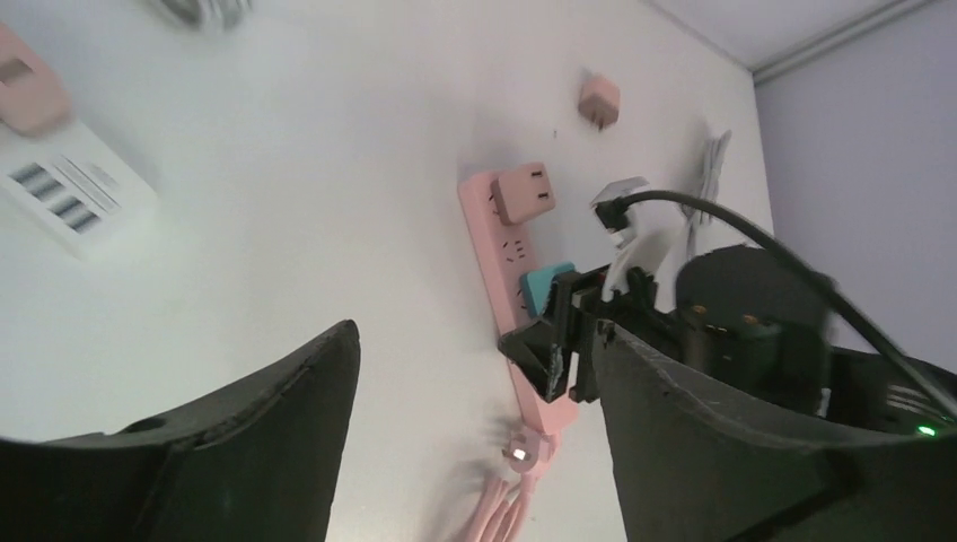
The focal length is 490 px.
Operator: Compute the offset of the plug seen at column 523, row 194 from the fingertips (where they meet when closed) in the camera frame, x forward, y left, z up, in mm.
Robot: (239, -35, 80)
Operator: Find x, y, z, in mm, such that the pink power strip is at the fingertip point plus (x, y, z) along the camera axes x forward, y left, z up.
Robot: (265, -18, 44)
